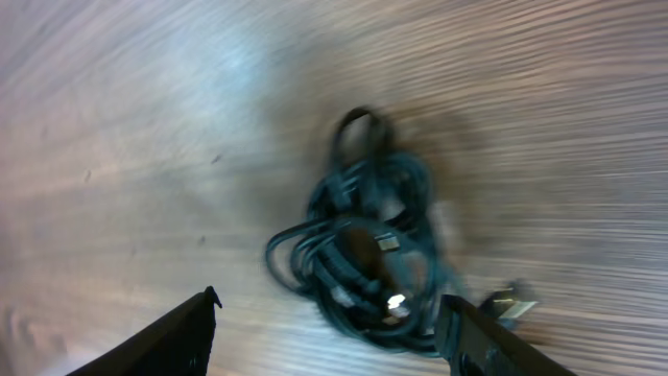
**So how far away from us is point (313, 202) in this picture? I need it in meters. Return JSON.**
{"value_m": 0.214}

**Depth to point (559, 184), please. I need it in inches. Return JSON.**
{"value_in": 6.7}

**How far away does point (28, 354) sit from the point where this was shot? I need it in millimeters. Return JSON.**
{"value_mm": 647}

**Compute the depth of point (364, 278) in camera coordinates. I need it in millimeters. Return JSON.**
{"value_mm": 209}

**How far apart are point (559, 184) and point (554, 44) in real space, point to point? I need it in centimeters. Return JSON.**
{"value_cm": 6.7}

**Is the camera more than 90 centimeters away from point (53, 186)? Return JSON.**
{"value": false}

